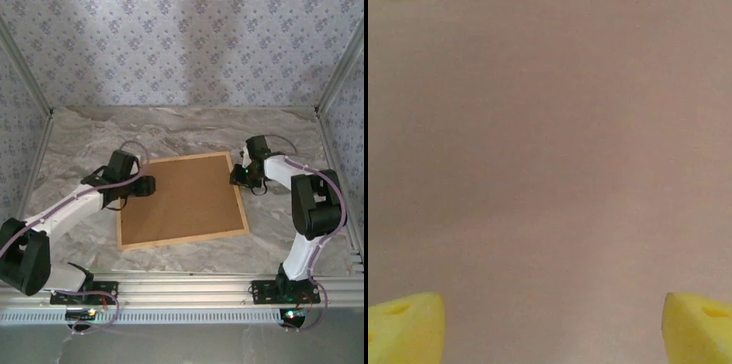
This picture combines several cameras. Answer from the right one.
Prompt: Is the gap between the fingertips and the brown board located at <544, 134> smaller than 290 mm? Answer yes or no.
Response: yes

